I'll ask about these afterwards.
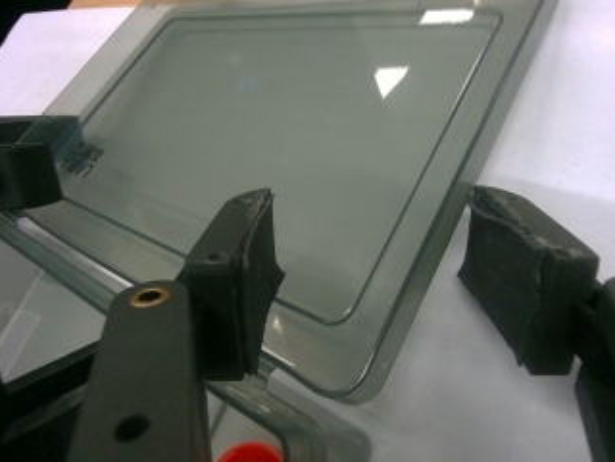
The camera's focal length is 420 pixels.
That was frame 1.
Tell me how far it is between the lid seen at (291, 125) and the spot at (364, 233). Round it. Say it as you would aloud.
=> Six centimetres.
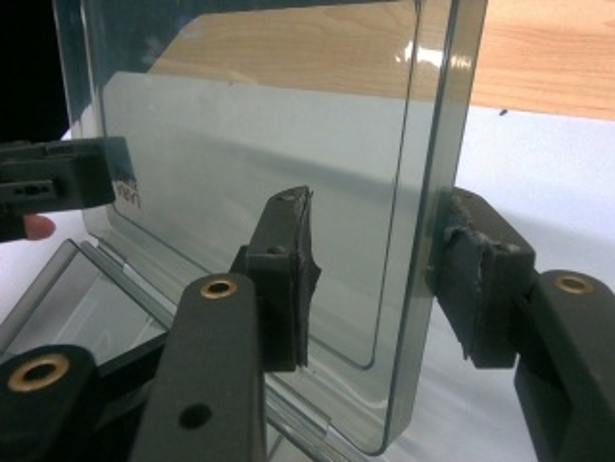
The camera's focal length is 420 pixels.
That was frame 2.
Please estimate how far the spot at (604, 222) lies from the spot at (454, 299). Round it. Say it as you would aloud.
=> Eight centimetres.
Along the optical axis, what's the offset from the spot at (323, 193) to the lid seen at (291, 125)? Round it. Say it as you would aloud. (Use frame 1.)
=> Two centimetres.
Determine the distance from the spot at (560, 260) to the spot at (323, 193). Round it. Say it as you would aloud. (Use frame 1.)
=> Eight centimetres.
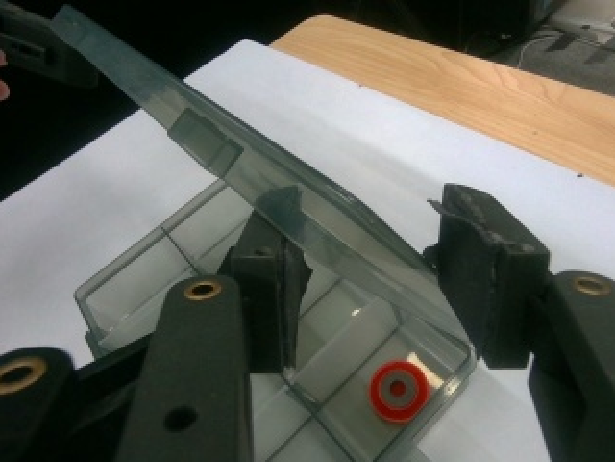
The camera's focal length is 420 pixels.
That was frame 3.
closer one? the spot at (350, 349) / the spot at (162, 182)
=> The spot at (350, 349).
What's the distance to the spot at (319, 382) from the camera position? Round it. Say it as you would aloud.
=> Twenty centimetres.
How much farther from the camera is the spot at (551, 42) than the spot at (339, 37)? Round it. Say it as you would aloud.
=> Eighty-nine centimetres.
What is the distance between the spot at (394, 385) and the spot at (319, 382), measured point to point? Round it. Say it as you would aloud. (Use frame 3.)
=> Four centimetres.
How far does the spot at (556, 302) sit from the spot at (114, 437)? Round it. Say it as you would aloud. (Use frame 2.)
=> Seven centimetres.
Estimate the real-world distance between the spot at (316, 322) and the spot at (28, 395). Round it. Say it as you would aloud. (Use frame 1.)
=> Seven centimetres.
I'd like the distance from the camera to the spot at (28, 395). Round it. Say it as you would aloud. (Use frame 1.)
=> Six centimetres.
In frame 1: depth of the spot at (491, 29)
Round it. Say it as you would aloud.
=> Thirteen centimetres.
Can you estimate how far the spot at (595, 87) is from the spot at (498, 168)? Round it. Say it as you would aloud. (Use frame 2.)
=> Seven centimetres.
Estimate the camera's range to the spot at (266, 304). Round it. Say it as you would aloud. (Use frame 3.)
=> Eight centimetres.
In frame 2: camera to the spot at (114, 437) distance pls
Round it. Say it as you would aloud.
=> Six centimetres.
